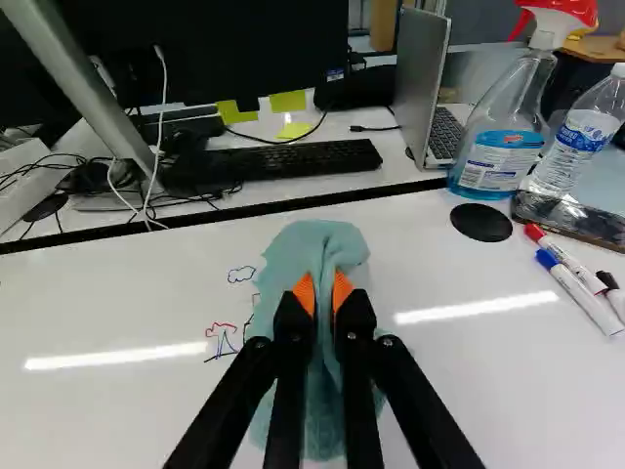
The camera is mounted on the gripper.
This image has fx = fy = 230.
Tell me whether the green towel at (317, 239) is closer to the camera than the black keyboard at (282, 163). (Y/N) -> Y
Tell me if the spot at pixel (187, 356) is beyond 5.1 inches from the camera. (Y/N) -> Y
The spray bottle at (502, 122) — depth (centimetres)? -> 32.6 centimetres
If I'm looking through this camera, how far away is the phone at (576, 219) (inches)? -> 13.9 inches
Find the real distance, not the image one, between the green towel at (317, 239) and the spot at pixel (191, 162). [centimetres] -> 42.9 centimetres
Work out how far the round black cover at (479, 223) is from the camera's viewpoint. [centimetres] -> 37.4 centimetres
